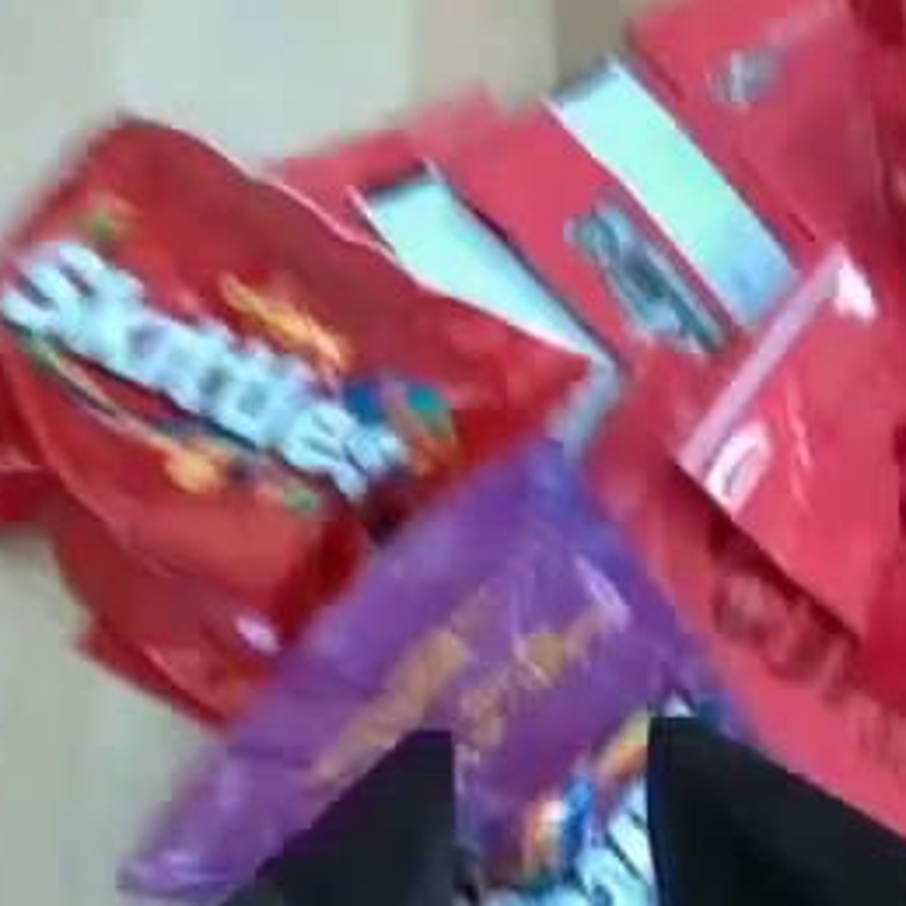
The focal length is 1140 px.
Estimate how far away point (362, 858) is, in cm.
7.5
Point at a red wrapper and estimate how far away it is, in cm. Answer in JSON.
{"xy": [215, 386], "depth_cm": 14.6}
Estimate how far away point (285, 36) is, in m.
0.180
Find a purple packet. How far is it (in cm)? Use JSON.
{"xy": [501, 638], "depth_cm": 13.4}
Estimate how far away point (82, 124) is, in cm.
17.1
